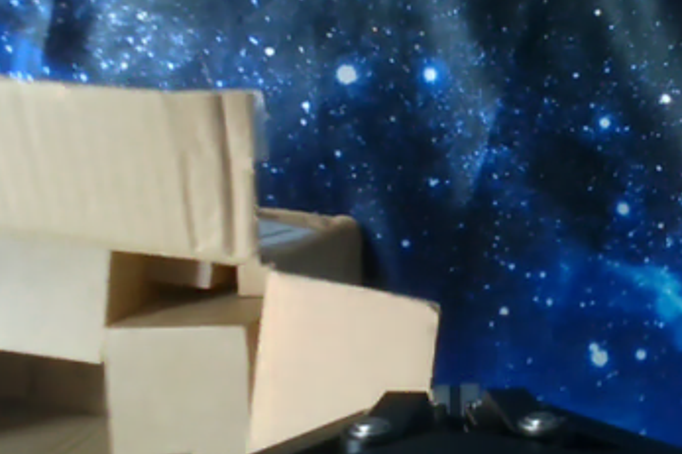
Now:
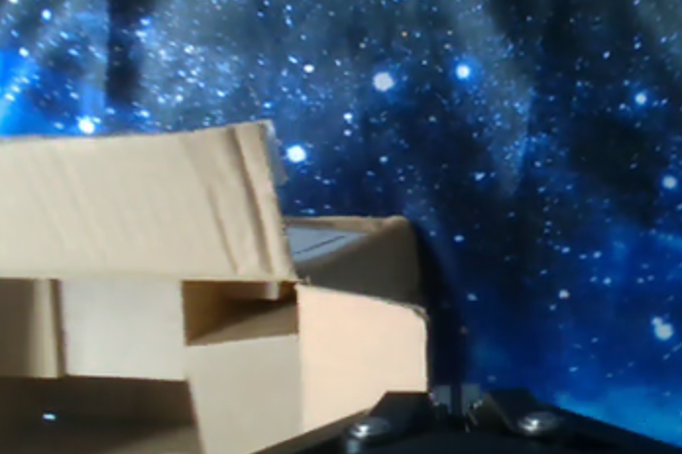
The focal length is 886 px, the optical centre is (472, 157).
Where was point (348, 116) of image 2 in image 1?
[306, 105]
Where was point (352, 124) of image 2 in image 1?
[309, 114]
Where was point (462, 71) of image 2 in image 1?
[429, 74]
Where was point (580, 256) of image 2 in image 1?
[526, 274]
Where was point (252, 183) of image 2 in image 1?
[230, 156]
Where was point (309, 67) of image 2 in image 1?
[270, 50]
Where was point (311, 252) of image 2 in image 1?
[264, 237]
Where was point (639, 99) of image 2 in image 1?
[603, 123]
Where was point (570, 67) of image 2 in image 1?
[539, 83]
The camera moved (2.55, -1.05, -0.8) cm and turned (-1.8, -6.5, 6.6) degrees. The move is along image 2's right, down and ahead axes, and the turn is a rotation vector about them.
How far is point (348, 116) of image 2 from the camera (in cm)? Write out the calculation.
Same point in image 1: (306, 105)
Lens distortion: small
Without the rotation = (306, 105) rotated by (1.8, 6.5, -6.6) degrees = (401, 91)
Parallax in x = 401 - 348 = 53 px
Pixels from centre = 401 - 472 = -71 px
Depth = (focal length * move right - pixels from centre * move ahead) / parallax = (886 * 2.55 - (-71) * (-0.8)) / 53 = (2259.3 - 56.8) / 53 = 2202.5 / 53 = 41.6 cm
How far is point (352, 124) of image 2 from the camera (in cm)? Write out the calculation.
Same point in image 1: (309, 114)
Lens distortion: small
Without the rotation = (309, 114) rotated by (1.8, 6.5, -6.6) degrees = (405, 100)
Parallax in x = 405 - 352 = 53 px
Pixels from centre = 405 - 472 = -67 px
Depth = (focal length * move right - pixels from centre * move ahead) / parallax = (886 * 2.55 - (-67) * (-0.8)) / 53 = (2259.3 - 53.6) / 53 = 2205.7 / 53 = 41.6 cm
